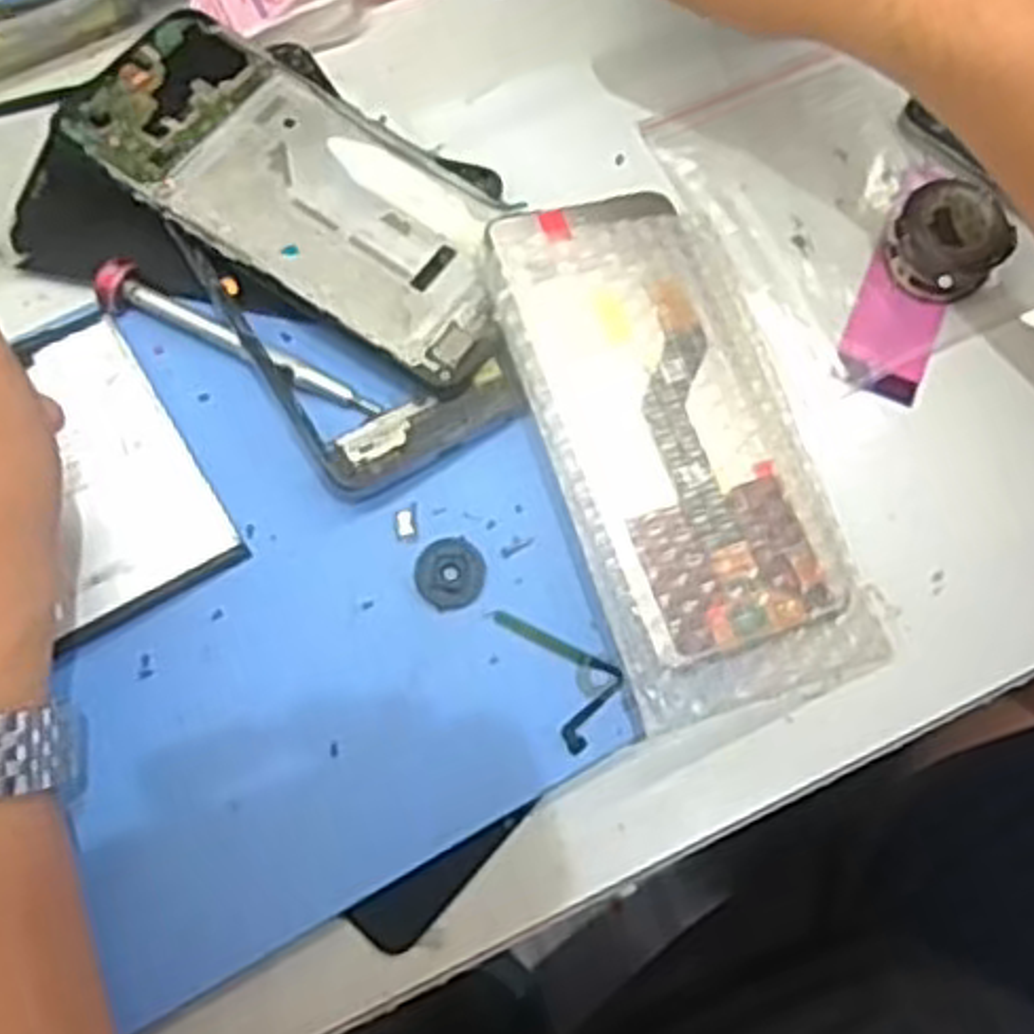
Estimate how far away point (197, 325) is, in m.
0.411
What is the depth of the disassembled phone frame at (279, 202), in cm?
43.1
